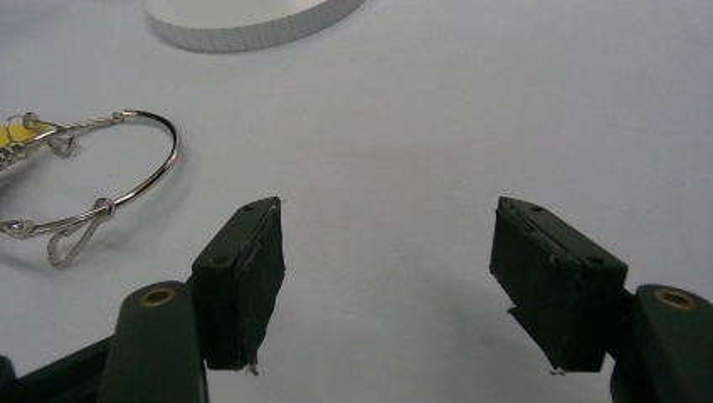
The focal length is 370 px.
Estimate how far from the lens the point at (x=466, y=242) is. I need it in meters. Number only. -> 0.138
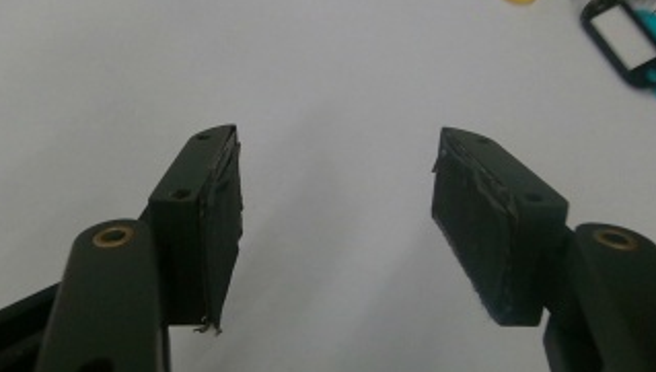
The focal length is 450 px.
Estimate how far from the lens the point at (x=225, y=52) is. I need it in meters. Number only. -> 0.167
